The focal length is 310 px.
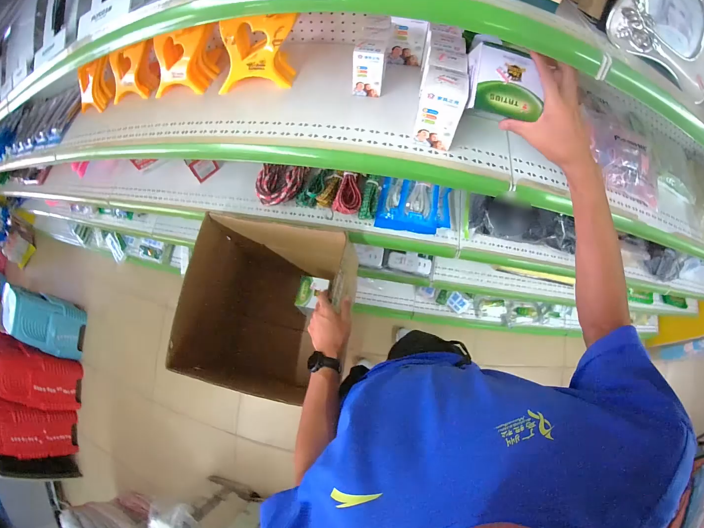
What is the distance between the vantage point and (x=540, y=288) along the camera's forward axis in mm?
1123

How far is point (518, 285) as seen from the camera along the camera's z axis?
1128 millimetres

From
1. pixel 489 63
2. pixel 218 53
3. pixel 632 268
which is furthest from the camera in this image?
pixel 632 268

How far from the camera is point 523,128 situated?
316 millimetres

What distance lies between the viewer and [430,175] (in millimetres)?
460

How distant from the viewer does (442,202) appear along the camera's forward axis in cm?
77.6

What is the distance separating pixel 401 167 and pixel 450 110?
4.92 inches

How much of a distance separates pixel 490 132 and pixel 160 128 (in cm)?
67.3

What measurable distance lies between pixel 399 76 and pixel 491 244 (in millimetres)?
504

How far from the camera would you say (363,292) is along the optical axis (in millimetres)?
1439

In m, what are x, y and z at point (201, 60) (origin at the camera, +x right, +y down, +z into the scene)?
(-0.364, -0.455, 0.521)

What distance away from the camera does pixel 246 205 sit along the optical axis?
0.830 meters

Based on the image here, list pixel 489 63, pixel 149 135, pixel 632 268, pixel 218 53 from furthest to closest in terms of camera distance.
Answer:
pixel 632 268 > pixel 218 53 > pixel 149 135 > pixel 489 63

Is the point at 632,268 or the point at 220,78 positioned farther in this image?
the point at 632,268

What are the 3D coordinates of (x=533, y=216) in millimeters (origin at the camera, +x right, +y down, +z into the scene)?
(477, -126, 696)

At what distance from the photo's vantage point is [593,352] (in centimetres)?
27.0

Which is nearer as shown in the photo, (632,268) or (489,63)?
(489,63)

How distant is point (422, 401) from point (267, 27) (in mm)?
659

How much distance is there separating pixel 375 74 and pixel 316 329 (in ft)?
1.632

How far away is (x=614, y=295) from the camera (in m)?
0.288

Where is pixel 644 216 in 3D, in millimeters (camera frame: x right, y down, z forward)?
(633, -104, 430)

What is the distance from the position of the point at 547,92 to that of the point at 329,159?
0.338 meters
